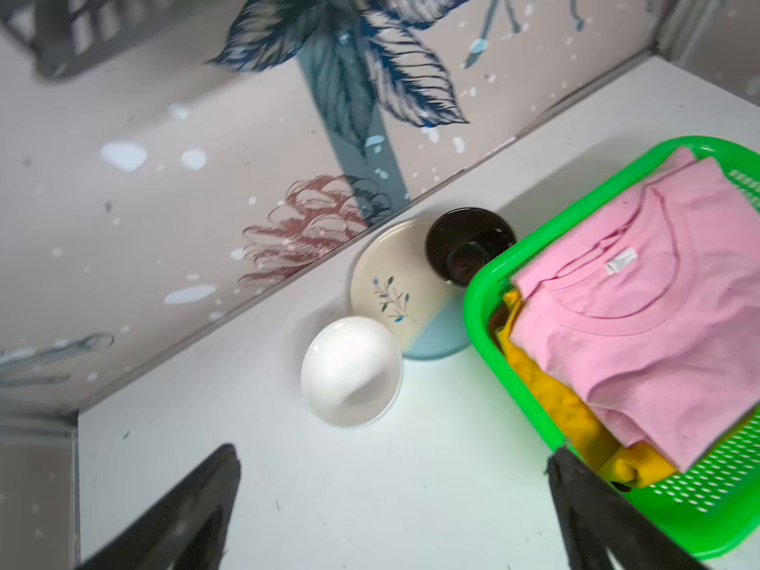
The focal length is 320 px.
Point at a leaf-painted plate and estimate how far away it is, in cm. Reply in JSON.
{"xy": [401, 290], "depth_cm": 45.0}
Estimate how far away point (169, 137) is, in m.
0.330
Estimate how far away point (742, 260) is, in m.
0.341
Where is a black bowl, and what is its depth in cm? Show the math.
Pixel: (469, 243)
Opposite edges: (432, 269), (496, 213)
Apparent span = sqrt((496 - 432)^2 + (269 - 213)^2) = 85 px
Real span ≈ 11.0 cm
Depth = focal length * real span / apparent span = 320 * 11.0 / 85 = 41.4 cm
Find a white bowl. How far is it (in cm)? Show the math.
Pixel: (349, 370)
Opposite edges: (300, 371), (403, 371)
Apparent span = 403 - 300 = 103 px
Real span ≈ 11.9 cm
Depth = focal length * real span / apparent span = 320 * 11.9 / 103 = 37.0 cm
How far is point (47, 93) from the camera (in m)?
0.268
